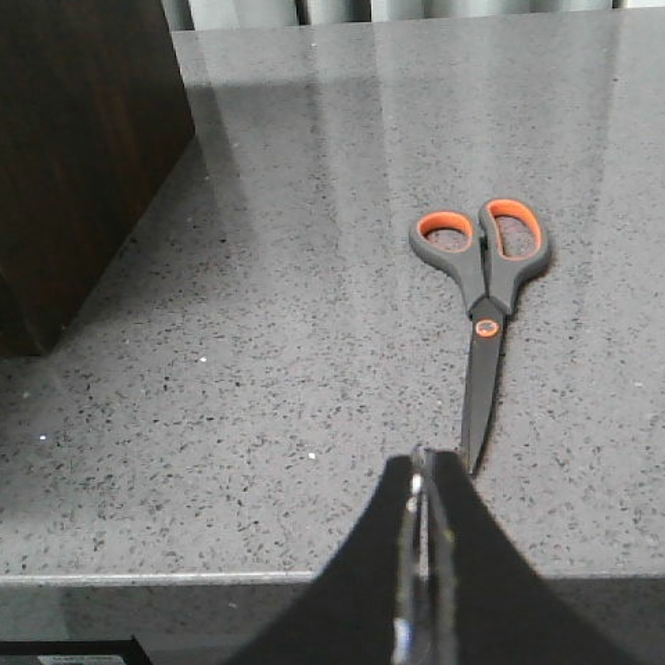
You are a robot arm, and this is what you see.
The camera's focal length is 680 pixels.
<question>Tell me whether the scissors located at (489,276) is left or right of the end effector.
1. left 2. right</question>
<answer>2. right</answer>
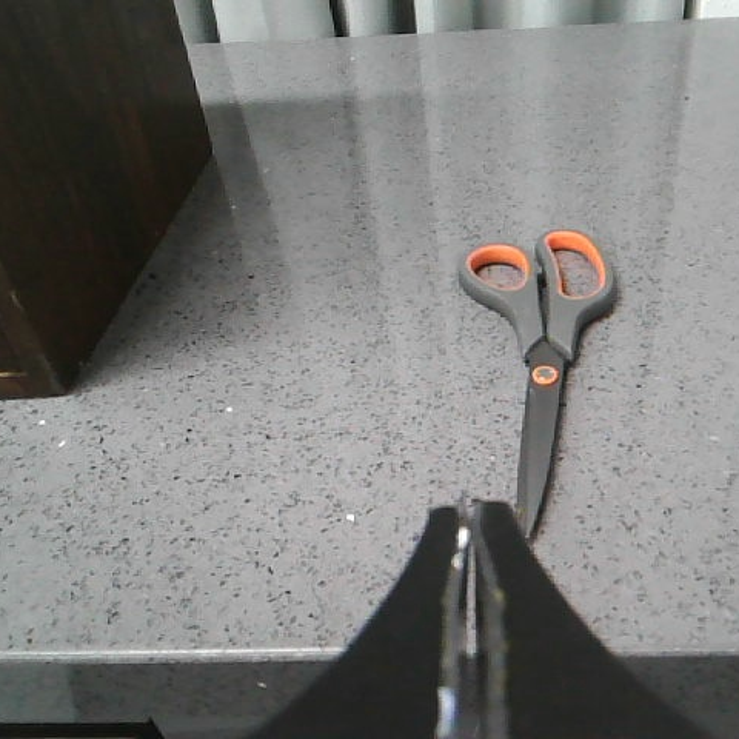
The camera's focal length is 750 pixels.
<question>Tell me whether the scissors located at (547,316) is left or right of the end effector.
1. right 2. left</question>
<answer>1. right</answer>
